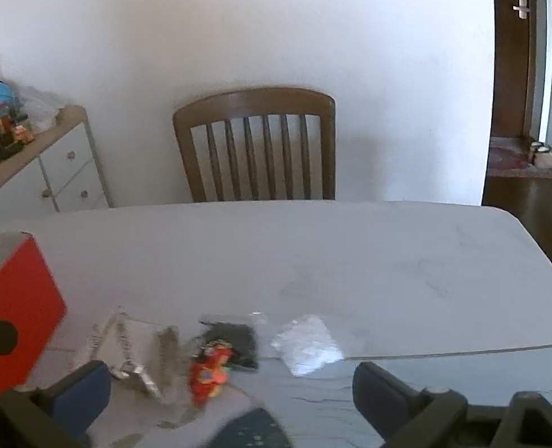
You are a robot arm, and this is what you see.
The packet at (136, 350) appears at a camera distance of 33.0 cm.
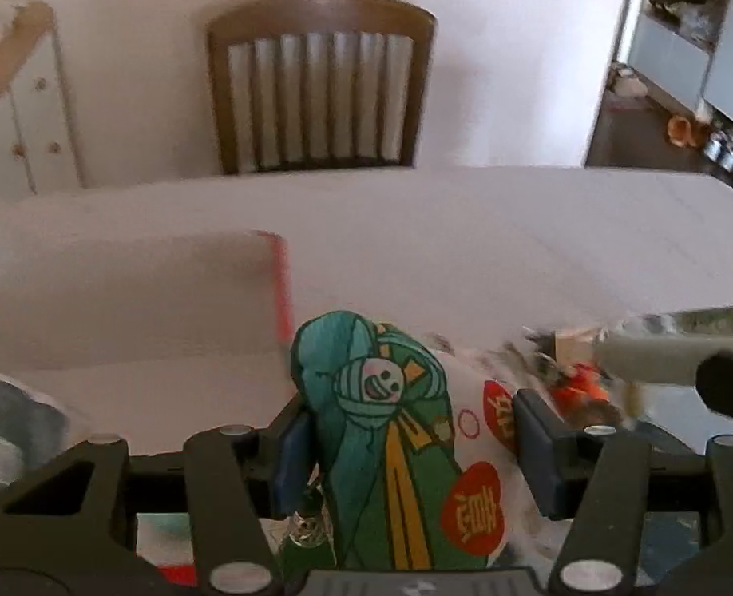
The wooden chair at (319, 85) appears at a camera distance of 116.9 cm.
